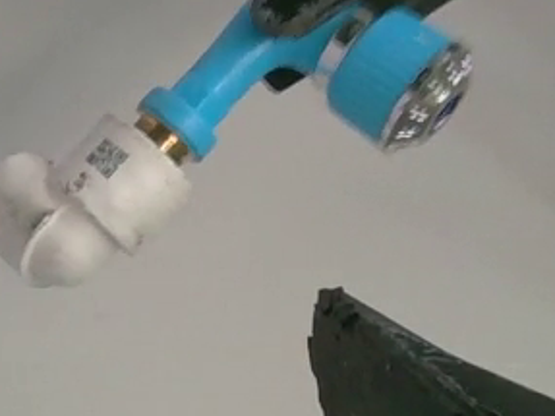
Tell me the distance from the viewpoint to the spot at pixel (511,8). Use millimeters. 643 mm
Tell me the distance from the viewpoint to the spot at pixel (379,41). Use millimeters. 263 mm
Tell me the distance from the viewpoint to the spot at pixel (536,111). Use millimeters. 605 mm
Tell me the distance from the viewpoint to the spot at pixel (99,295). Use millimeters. 485 mm
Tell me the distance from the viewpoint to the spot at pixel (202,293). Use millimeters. 499 mm
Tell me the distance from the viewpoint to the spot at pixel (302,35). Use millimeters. 269 mm
